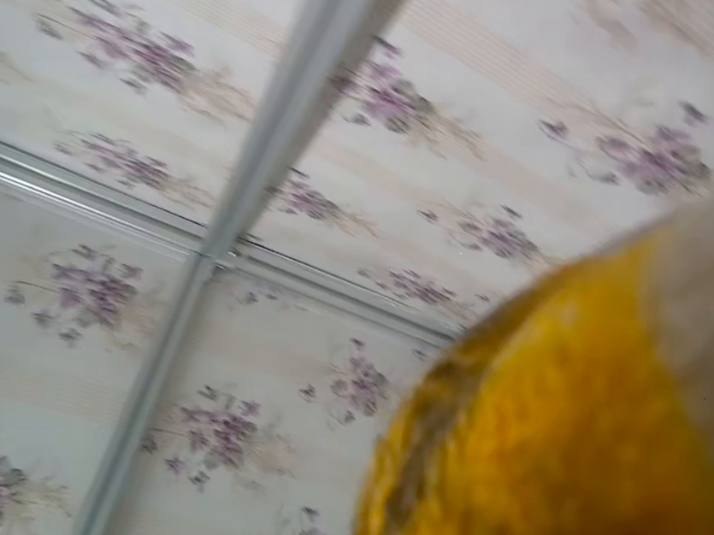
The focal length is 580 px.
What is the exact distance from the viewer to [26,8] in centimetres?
48.8

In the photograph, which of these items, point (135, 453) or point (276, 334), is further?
point (276, 334)

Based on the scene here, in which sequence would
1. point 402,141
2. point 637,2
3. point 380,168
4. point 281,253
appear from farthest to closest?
point 281,253 → point 380,168 → point 402,141 → point 637,2

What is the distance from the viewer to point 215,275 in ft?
2.72

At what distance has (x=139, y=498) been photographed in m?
0.76

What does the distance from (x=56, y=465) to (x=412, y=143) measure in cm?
55.7

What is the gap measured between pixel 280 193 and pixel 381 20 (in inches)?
11.93

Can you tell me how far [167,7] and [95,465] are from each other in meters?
0.53

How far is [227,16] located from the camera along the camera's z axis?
418 mm

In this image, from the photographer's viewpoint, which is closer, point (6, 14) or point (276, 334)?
point (6, 14)

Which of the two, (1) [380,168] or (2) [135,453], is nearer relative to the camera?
(1) [380,168]

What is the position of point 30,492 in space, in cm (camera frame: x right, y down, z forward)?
(-35.8, 22.9, 72.7)

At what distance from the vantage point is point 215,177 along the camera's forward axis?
26.20 inches

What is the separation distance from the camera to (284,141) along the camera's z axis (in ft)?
1.53

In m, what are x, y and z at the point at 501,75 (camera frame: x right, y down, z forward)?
(0.101, -0.124, 0.377)

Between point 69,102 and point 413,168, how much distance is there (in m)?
0.35

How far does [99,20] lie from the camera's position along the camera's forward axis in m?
0.47

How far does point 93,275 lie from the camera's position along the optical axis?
0.78 m

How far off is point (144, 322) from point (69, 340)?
0.08 meters

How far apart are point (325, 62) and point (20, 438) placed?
23.54 inches

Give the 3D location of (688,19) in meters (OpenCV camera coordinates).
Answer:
(0.185, -0.129, 0.288)

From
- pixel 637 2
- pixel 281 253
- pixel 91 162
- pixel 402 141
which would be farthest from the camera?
pixel 281 253

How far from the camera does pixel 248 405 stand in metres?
0.82
